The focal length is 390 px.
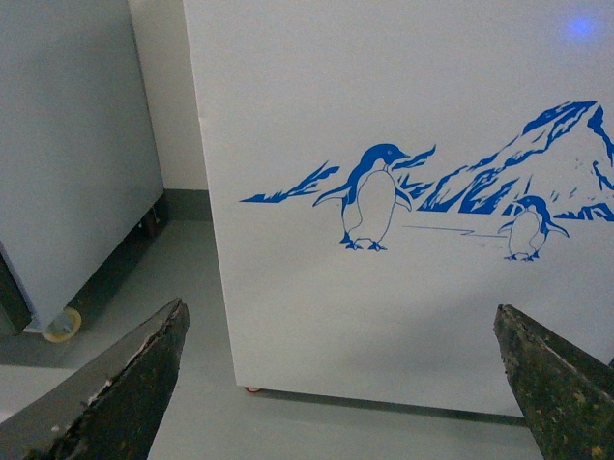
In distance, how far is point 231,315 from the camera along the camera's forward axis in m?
0.534

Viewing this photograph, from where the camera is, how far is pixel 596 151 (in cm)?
36.3

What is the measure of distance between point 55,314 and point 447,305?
685 millimetres

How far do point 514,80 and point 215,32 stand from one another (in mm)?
270

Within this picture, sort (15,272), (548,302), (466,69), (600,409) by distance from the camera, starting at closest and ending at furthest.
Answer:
(600,409), (466,69), (548,302), (15,272)

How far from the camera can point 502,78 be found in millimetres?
342

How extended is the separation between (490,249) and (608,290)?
15.1 centimetres

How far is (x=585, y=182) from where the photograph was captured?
37.8 cm

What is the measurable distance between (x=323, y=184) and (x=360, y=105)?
0.291ft

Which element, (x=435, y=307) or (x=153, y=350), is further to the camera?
(x=435, y=307)

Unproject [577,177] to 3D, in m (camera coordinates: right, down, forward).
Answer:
(0.266, -0.052, 0.377)

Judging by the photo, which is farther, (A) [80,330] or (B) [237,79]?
(A) [80,330]

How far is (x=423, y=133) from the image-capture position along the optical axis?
376mm

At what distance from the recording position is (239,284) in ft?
1.644

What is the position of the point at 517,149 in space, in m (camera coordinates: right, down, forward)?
(0.202, -0.077, 0.368)

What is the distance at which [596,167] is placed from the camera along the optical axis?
1.210 ft

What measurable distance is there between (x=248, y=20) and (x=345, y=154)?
0.151m

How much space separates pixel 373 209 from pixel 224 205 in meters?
0.169

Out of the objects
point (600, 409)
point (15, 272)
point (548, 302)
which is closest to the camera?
point (600, 409)

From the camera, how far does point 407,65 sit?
346 mm

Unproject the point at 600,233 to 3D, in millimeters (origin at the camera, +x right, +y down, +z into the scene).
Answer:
(312, 4, 407)

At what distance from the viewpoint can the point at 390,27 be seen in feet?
1.072

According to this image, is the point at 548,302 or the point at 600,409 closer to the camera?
the point at 600,409
